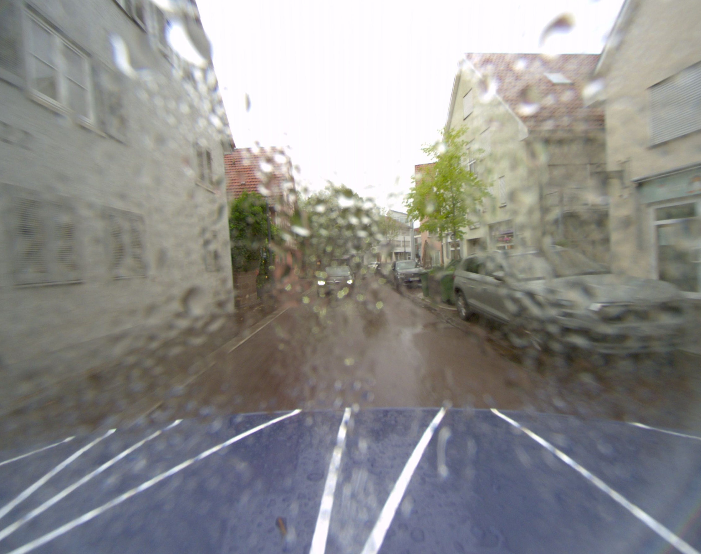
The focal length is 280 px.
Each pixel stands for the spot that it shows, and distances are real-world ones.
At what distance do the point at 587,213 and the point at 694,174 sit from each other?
5488 mm

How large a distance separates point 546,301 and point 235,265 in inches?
379

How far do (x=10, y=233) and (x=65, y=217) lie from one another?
0.75 m

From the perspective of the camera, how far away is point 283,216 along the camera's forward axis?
20.0 m

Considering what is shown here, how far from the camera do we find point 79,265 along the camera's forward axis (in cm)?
432

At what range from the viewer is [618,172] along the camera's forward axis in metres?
7.49

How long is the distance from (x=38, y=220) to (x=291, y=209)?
19560mm

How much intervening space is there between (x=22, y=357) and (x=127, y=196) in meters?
3.09

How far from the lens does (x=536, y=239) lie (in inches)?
473

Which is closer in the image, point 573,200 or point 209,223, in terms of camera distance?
point 209,223

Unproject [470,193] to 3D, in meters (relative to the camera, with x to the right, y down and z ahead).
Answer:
(3.98, -2.79, 9.29)

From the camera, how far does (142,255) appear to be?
565cm

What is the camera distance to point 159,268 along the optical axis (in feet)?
20.1

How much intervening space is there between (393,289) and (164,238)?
1245cm

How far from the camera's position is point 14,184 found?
3474 millimetres

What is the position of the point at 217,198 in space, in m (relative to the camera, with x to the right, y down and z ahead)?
(-4.37, -2.58, 9.17)

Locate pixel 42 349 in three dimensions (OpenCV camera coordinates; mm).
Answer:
(-4065, 947, 3754)

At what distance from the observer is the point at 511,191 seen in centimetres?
1292

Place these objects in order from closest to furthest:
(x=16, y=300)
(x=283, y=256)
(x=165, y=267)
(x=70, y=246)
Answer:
(x=16, y=300) → (x=70, y=246) → (x=165, y=267) → (x=283, y=256)

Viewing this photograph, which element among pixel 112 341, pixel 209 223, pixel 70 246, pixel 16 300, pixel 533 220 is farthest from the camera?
pixel 533 220

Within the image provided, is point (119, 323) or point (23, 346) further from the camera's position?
point (119, 323)

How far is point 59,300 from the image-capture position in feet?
13.1

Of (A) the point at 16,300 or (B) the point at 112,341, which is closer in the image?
(A) the point at 16,300
